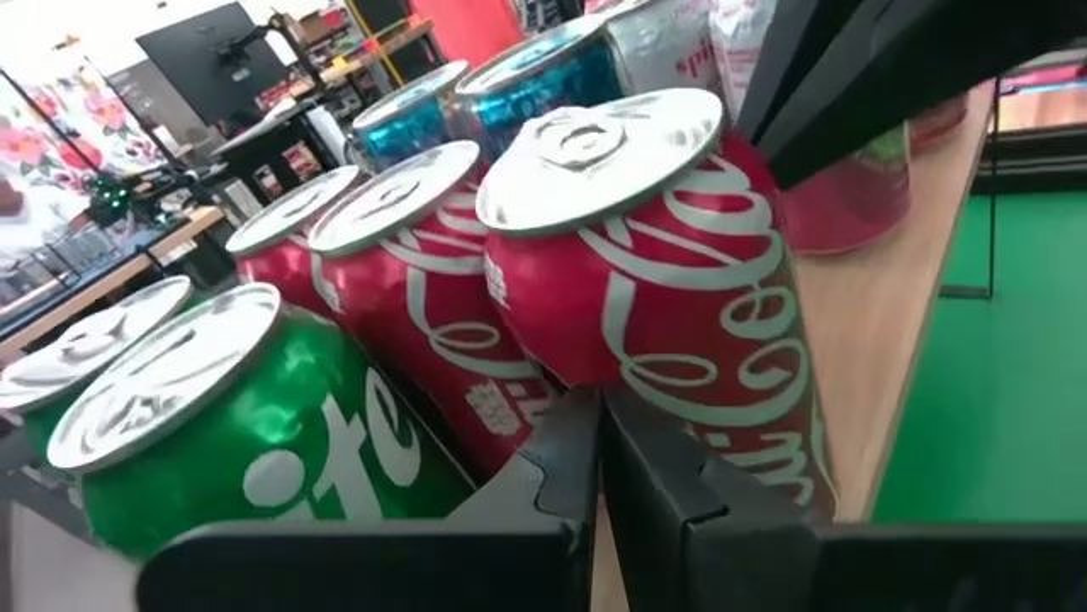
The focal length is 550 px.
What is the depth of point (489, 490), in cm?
6.4
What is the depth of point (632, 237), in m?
0.090
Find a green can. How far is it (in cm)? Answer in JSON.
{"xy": [243, 424], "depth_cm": 10.2}
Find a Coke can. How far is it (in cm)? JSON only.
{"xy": [642, 288], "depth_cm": 9.1}
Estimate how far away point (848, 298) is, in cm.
22.0
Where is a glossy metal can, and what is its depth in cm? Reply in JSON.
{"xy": [265, 245], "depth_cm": 17.4}
